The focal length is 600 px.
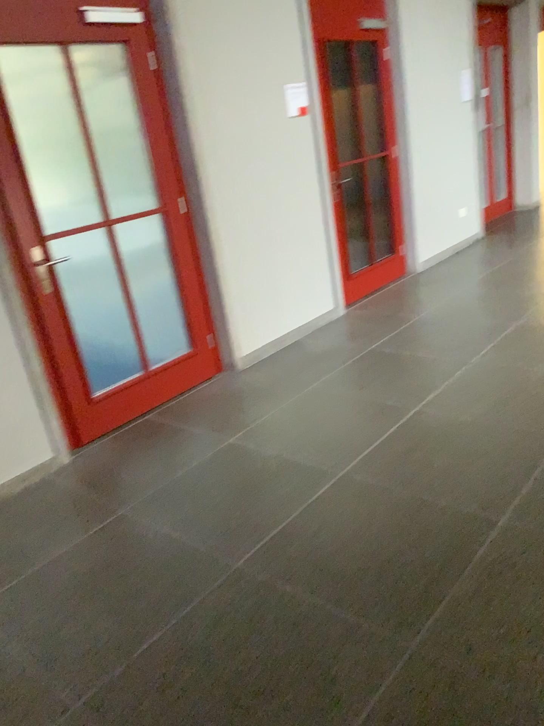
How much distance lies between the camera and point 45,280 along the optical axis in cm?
298

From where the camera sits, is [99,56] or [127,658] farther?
[99,56]

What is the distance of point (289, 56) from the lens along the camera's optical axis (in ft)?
13.6

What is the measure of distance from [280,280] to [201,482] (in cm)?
199

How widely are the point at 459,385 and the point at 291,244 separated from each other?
1729 mm

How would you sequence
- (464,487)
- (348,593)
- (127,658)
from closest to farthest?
(127,658) → (348,593) → (464,487)

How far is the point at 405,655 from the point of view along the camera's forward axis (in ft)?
5.54

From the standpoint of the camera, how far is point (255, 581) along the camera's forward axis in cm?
207

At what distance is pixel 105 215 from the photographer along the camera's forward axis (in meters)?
3.22

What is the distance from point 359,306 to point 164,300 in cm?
184

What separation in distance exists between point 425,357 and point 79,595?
242 centimetres

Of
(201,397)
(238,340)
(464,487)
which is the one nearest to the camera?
(464,487)

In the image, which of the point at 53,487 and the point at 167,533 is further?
the point at 53,487

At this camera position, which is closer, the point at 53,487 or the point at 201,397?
the point at 53,487

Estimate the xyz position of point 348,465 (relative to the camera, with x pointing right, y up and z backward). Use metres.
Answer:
(0.35, -0.49, -2.70)

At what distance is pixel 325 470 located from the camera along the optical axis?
2.68m

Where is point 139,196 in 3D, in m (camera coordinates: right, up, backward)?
(-0.81, 0.98, -3.69)

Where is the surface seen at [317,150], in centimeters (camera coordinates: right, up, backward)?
(35, 153, -448)

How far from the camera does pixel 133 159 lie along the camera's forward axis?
355 centimetres

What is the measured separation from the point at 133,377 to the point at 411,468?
5.58 feet

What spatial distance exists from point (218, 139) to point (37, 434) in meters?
2.06

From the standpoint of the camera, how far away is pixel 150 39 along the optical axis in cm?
322

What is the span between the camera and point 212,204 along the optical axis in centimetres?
376
